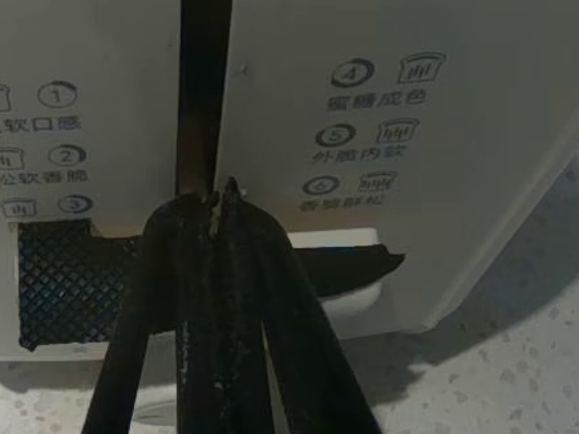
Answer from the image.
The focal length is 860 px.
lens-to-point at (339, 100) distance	10.5 cm.
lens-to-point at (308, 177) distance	11.9 cm.
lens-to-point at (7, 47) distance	8.8 cm.
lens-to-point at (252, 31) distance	9.3 cm.
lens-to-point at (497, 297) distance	24.5 cm.
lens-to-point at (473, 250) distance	15.1 cm.
